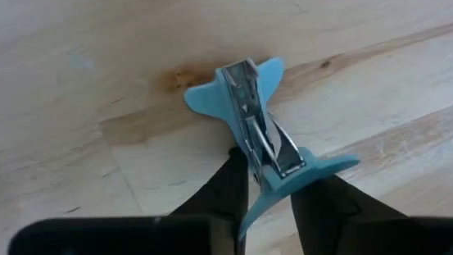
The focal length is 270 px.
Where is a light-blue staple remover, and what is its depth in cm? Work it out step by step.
Location: (232, 98)
Edges: (215, 70), (293, 191)
Size in the image = √((293 - 215)² + (191 - 70)²) = 144 px
True size ≈ 4.8 cm
Depth = focal length · true size / size in the image = 270 · 4.8 / 144 = 9.0 cm
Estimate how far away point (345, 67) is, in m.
0.111
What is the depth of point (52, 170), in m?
0.090
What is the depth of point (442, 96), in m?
0.139
